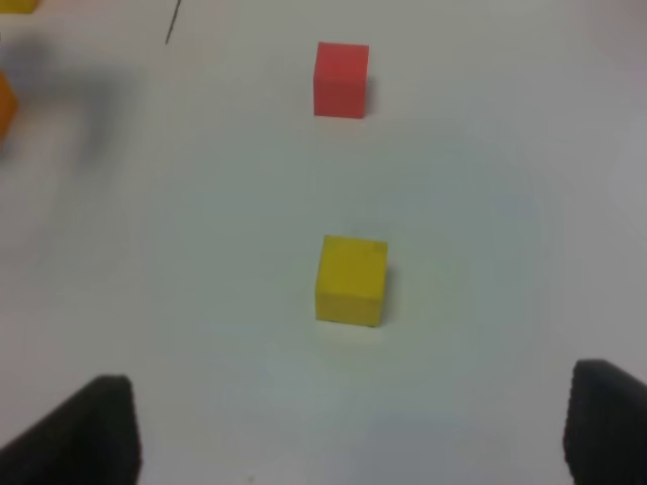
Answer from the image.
Prompt: Quick check: the red block seen at (342, 78) wider than 3 centimetres?
Response: Yes.

Prompt: Tell me the distance from the camera to the yellow block seen at (350, 281).
Response: Approximately 36.1 centimetres.

